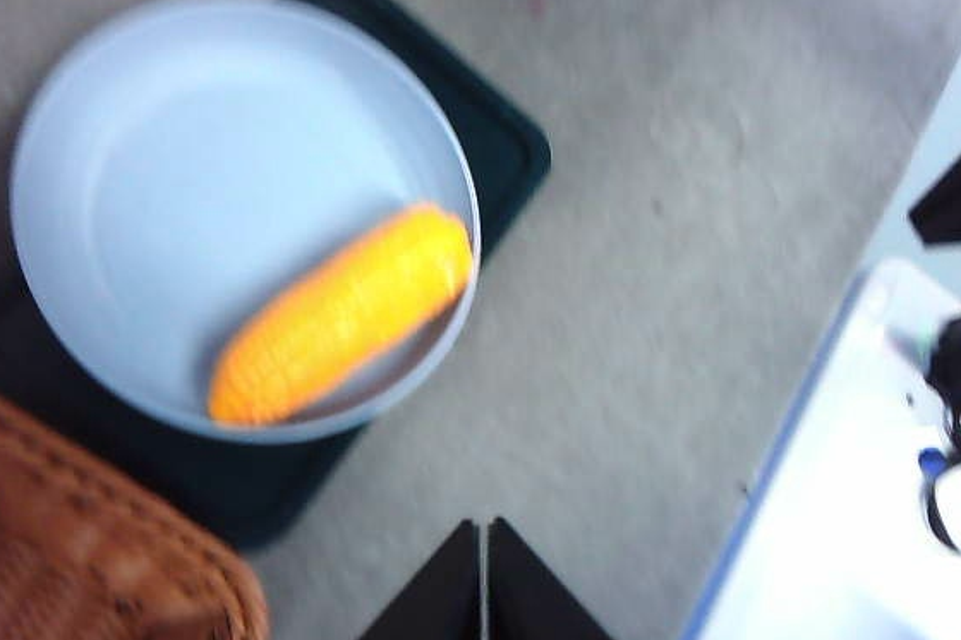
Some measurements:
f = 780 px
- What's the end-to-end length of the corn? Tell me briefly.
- Maybe 0.143 m.
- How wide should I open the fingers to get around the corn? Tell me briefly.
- Close to 0.049 m.
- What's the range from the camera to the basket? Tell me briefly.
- Estimated at 0.317 m.
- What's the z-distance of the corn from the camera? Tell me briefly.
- 0.342 m or so.
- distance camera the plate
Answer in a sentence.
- That's 0.379 m.
